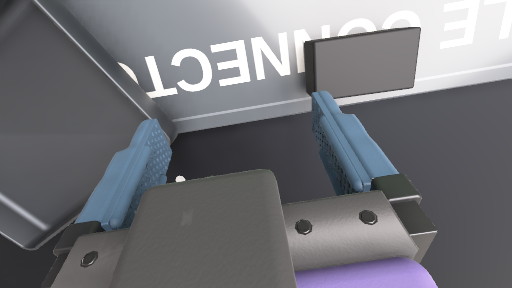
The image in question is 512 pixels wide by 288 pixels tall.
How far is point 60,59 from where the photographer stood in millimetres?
181

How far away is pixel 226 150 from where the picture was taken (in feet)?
0.766

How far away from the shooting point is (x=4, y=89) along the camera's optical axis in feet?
0.619

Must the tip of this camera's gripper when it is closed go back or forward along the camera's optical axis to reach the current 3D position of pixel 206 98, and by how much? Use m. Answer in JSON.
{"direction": "forward", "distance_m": 0.042}

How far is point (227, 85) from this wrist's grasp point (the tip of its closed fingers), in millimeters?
52

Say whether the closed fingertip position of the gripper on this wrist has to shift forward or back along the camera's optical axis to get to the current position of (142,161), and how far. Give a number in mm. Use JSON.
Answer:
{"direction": "back", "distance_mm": 37}

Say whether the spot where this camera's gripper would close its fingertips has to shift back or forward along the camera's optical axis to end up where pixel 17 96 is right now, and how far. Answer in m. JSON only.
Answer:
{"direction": "forward", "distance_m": 0.034}

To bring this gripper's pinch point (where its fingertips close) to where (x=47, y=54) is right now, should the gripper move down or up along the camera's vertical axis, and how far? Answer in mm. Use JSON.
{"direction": "up", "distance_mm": 53}

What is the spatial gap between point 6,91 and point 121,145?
91 millimetres

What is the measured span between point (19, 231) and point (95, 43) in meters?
0.189

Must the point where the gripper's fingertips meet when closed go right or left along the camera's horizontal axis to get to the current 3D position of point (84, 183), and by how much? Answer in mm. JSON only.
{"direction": "left", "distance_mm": 145}

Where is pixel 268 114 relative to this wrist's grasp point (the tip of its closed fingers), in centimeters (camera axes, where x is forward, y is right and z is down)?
(4.9, 2.2, -1.2)

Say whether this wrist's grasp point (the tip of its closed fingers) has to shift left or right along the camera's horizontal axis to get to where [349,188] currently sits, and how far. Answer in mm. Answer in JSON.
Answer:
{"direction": "right", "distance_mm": 52}

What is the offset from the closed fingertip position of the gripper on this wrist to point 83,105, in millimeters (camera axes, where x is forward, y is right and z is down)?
(38, -126, -18)

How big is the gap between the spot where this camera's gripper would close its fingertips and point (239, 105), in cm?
4.9

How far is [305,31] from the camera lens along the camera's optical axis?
7.16 inches

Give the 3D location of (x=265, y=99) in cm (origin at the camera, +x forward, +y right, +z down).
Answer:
(20.1, 0.8, -3.7)

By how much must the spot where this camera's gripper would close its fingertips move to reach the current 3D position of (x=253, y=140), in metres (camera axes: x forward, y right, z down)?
(0.073, 0.009, 0.010)

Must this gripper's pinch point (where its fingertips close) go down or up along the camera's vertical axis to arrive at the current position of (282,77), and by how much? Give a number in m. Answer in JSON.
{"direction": "up", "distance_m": 0.040}

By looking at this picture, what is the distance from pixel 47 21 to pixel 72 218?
15.4cm
